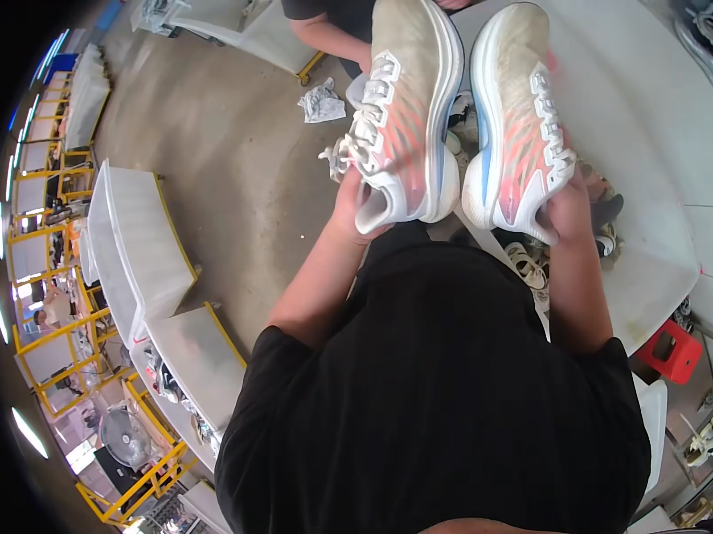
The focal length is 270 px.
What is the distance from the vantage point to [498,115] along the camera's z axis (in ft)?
0.62

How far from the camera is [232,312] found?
2135 mm

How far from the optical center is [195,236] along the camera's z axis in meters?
2.18

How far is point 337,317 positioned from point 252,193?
1.78 meters

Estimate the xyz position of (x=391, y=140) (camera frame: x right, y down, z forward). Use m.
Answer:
(0.026, -0.109, 0.216)

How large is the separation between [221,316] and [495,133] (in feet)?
8.07

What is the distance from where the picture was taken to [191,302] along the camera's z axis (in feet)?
7.52

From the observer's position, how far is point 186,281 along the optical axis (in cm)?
204.1

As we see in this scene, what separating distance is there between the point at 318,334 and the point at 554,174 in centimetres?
32.3

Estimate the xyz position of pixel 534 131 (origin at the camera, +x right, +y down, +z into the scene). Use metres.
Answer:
(0.144, -0.119, 0.174)

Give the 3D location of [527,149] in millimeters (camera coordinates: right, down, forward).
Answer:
(144, -106, 187)

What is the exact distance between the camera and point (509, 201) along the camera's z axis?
0.748 ft

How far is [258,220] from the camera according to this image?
6.051 feet

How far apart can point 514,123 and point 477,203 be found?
3.80 inches

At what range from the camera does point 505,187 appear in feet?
0.73

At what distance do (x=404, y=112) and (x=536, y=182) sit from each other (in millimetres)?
133

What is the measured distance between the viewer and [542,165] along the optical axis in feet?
0.61

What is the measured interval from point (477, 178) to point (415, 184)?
2.54 inches
